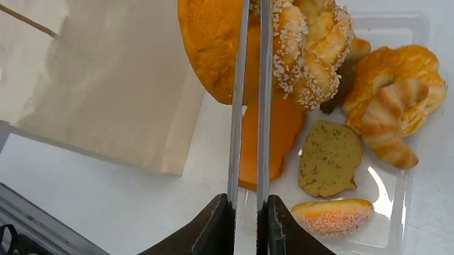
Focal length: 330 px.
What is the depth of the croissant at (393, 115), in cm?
42.4
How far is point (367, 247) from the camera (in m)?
0.468
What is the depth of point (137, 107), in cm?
42.9
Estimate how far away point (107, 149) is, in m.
0.404
